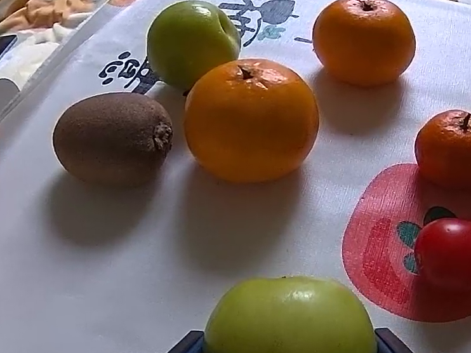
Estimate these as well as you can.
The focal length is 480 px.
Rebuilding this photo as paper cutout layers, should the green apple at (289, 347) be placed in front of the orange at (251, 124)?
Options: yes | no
yes
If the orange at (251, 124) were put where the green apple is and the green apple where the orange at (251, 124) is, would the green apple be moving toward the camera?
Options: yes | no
no
